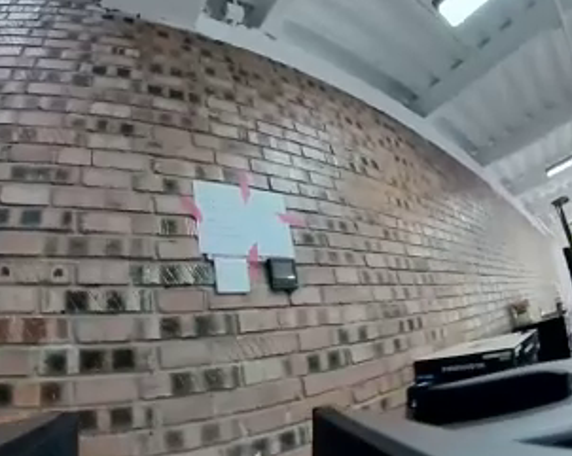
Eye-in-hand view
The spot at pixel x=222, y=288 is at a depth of 662 millimeters.
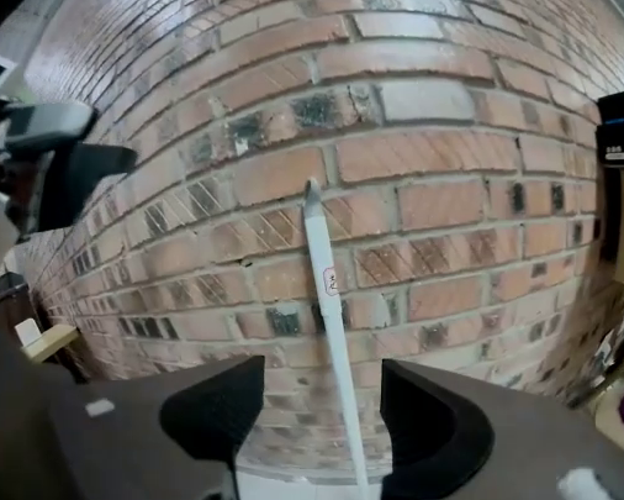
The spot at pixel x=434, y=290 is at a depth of 200 millimeters.
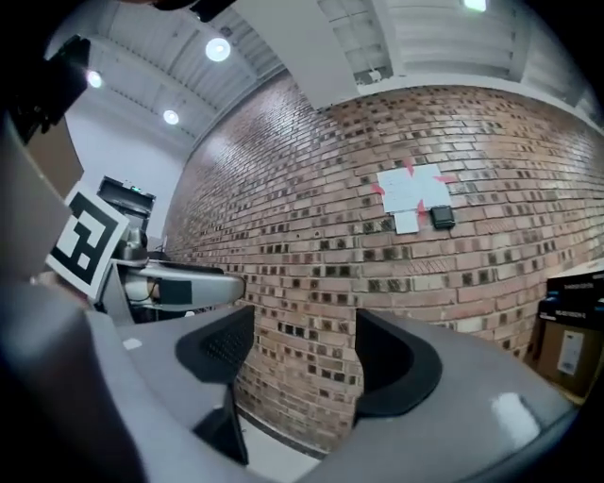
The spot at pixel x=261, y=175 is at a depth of 1073 millimeters.
